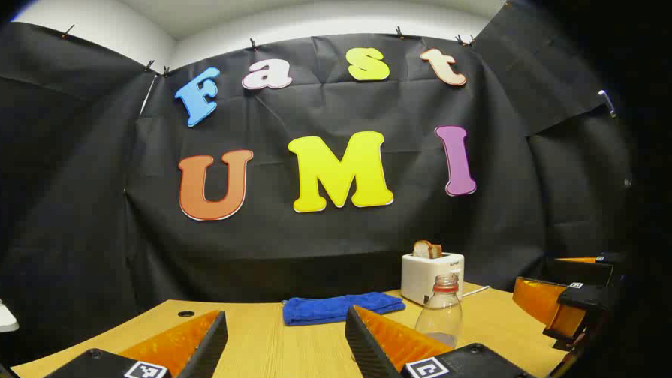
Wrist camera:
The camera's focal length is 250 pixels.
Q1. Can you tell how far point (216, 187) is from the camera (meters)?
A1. Roughly 0.802 m.

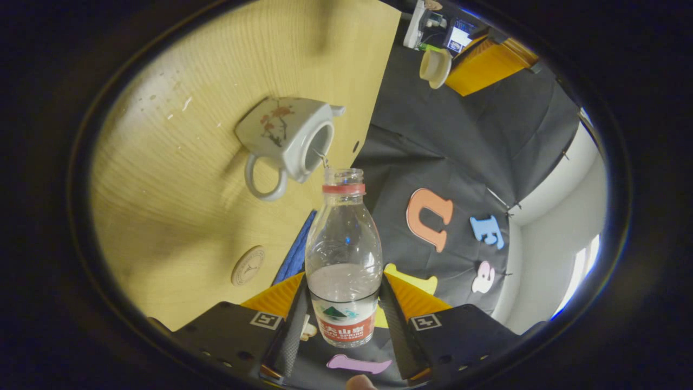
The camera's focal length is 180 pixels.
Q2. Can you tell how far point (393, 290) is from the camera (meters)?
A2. Roughly 0.104 m.

